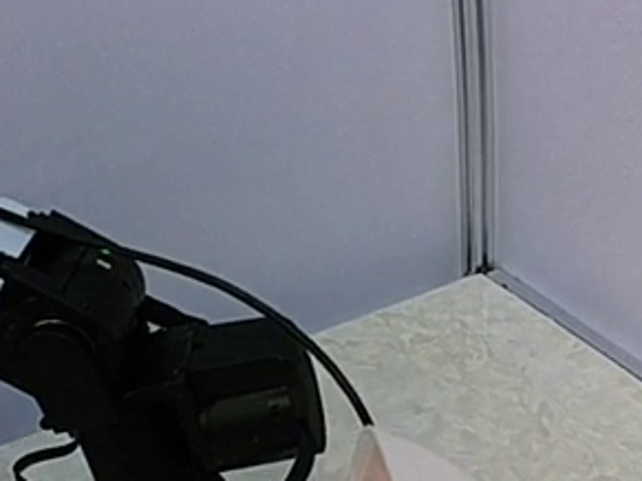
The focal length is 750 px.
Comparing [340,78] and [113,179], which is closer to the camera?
[113,179]

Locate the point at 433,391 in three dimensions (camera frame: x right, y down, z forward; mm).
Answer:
(105, 139, 685)

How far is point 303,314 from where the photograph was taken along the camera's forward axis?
2.783ft

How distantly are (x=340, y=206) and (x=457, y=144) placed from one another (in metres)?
0.162

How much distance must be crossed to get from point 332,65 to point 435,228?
246 mm

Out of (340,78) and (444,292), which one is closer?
(340,78)

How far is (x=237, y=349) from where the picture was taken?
13.77 inches

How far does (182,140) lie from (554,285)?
0.432 meters

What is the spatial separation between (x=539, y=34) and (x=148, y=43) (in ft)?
1.251

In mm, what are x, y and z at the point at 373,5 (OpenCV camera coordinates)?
(56, -242, 753)

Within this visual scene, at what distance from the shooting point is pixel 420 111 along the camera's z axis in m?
0.825

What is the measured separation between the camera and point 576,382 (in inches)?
26.49

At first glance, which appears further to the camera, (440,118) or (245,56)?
(440,118)

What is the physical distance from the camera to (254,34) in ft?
2.321

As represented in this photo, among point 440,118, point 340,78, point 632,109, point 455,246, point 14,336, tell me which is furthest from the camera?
point 455,246

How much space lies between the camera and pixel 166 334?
0.365m

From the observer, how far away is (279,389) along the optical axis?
1.133ft

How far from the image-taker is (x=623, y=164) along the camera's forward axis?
2.212ft

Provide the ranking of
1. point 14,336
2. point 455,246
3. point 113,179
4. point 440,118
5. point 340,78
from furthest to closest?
point 455,246
point 440,118
point 340,78
point 113,179
point 14,336

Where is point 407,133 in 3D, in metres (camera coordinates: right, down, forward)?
(0.095, -0.118, 0.825)

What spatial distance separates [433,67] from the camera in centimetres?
81.2

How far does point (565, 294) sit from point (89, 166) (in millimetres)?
516

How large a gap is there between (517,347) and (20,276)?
549mm
